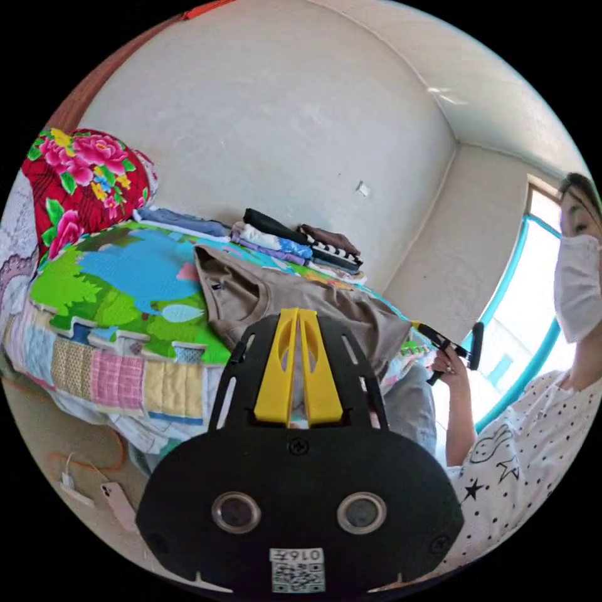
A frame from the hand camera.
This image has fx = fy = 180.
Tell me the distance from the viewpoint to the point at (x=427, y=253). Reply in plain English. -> The depth of the point at (x=427, y=253) is 156.7 centimeters.
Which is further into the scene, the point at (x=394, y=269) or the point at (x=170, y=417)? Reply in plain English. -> From the camera's viewpoint, the farther of the point at (x=394, y=269) and the point at (x=170, y=417) is the point at (x=394, y=269).
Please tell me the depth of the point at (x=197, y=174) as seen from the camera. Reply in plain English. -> In camera coordinates, the point at (x=197, y=174) has a depth of 65.6 centimeters.
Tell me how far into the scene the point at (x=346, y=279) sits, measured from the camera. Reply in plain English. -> The distance between the lens and the point at (x=346, y=279) is 99.4 centimeters.
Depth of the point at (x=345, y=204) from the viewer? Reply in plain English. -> In camera coordinates, the point at (x=345, y=204) has a depth of 113.1 centimeters.
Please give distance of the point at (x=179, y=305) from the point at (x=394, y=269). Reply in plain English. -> Going straight from the point at (x=179, y=305) to the point at (x=394, y=269) covers 202.6 centimeters.
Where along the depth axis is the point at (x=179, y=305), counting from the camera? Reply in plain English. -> The distance between the lens and the point at (x=179, y=305) is 23.0 centimeters.
